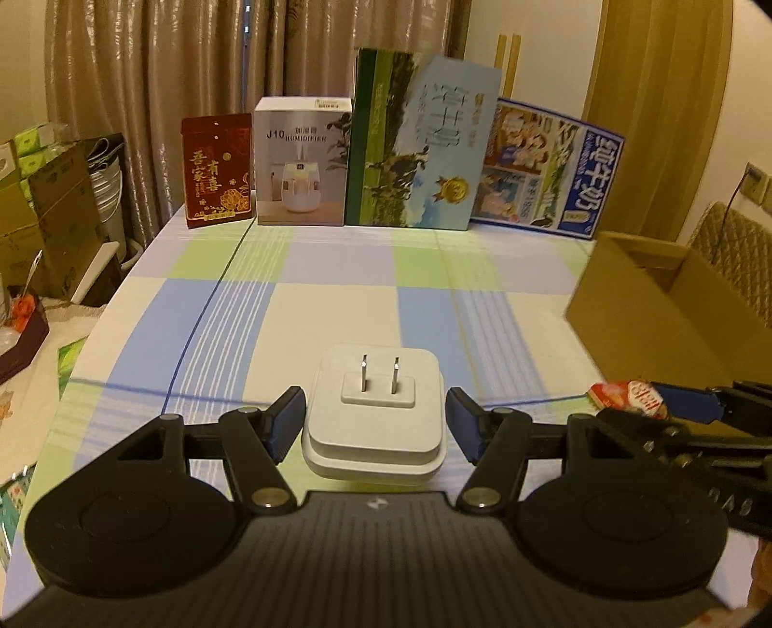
Q1. Do you know how wide the white plug adapter is? Measure in inches.
A1. 2.1 in wide.

Q2. Estimate the distance from the camera to the brown cardboard box seen at [650, 310]. Measure in inches.
A2. About 10.7 in from the camera.

Q3. If you measured straight from the white plug adapter seen at [381, 430] to the small red crinkled snack packet seen at [633, 395] with a ruler, what would you get? Measure in inches.
A3. Just about 5.6 in.

